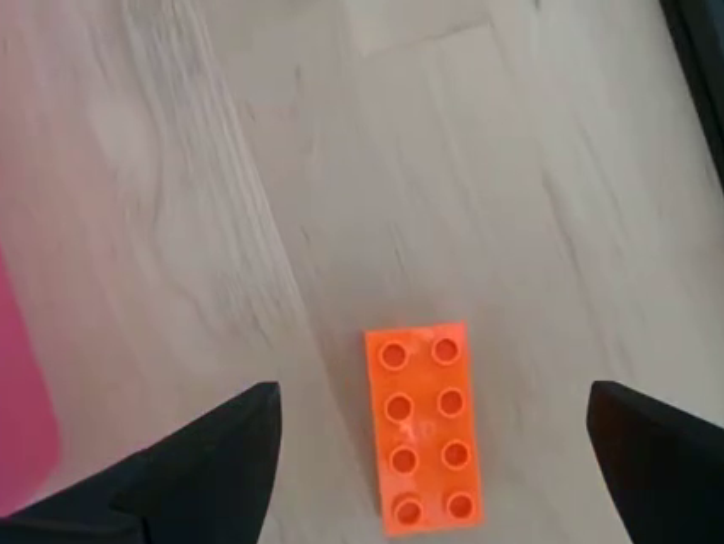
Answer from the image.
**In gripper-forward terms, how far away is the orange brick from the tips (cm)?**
4.5 centimeters

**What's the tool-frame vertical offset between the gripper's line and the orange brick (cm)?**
3.5 centimeters down

